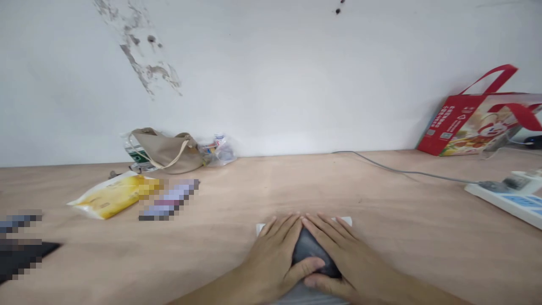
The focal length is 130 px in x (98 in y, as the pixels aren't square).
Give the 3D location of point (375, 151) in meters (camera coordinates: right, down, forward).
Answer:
(0.433, -0.005, 0.591)

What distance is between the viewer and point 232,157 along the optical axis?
59.3 cm

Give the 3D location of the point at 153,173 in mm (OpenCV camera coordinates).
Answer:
(-512, 117, 554)

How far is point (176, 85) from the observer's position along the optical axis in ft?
1.603

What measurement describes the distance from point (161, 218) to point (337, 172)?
20.61 inches

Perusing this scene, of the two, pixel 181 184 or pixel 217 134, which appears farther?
pixel 217 134

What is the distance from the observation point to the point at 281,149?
0.620 meters

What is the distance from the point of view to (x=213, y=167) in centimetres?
55.3

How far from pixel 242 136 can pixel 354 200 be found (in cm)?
51.0

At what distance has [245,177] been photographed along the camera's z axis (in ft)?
1.533

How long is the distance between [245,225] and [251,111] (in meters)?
0.532

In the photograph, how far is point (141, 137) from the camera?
44.1 centimetres

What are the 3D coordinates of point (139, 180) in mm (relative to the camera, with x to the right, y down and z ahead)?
(-423, 116, 410)

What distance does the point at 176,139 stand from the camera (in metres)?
0.449

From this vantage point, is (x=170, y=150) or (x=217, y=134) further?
(x=217, y=134)

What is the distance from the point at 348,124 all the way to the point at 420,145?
0.329 meters

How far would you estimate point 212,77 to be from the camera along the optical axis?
521mm

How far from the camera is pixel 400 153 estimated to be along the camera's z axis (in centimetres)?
55.8

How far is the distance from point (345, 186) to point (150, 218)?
52.1cm

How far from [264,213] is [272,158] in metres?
0.322
